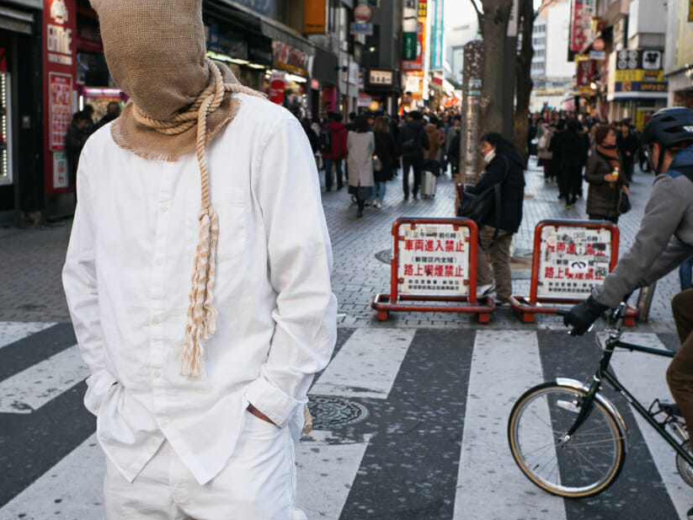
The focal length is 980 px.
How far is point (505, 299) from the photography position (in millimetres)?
9522

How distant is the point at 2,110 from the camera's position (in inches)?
626

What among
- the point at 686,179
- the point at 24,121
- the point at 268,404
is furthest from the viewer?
the point at 24,121

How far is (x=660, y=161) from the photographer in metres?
4.41

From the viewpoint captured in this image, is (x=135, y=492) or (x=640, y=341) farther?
(x=640, y=341)

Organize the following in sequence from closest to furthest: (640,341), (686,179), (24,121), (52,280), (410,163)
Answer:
(686,179) < (640,341) < (52,280) < (24,121) < (410,163)

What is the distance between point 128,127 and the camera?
238 centimetres

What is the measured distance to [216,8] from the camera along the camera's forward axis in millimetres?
22641

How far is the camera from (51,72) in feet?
53.2

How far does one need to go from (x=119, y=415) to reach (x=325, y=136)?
2221 cm

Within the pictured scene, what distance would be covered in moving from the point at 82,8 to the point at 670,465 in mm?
15107

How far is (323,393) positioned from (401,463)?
1.43m

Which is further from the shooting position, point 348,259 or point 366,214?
point 366,214

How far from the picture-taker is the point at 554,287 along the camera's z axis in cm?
928

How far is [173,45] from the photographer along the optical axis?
2.18 meters

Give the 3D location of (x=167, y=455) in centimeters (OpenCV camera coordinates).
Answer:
(-41, 44, 226)

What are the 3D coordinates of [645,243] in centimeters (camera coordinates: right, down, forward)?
(127, -7, 414)

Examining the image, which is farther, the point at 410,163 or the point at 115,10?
the point at 410,163

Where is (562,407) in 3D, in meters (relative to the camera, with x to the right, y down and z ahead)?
(1.05, 0.72, 4.78)

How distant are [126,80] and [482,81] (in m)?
10.7

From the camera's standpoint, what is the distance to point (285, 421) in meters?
2.23

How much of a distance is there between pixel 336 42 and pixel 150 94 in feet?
143

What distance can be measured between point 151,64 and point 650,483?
3.72 m
